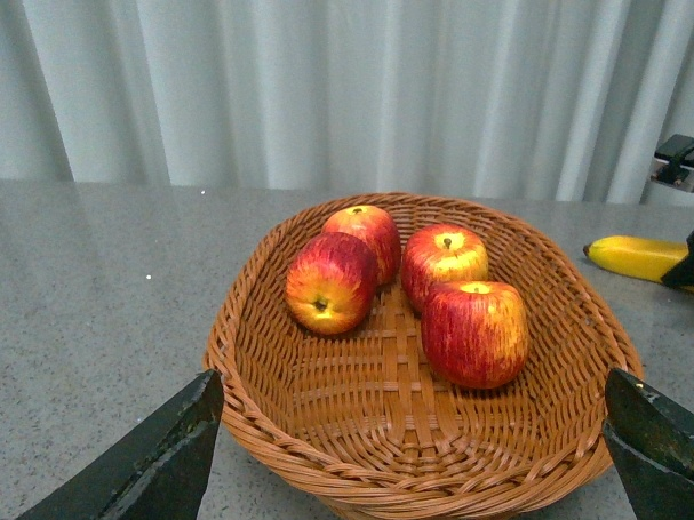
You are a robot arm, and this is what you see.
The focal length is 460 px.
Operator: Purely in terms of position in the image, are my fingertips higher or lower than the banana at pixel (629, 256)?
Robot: In the image, the fingertips appear lower than the banana at pixel (629, 256).
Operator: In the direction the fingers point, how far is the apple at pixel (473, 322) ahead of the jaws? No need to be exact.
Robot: Estimated 5 inches.
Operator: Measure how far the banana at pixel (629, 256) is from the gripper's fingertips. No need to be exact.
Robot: 17 inches.
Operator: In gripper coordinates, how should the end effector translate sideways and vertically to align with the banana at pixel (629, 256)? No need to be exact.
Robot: Move the gripper 10 inches right and 5 inches down.
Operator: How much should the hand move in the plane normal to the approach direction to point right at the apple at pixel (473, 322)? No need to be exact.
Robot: Aligning the claw with the apple at pixel (473, 322) in gripper coordinates takes 2 inches right and 3 inches down.
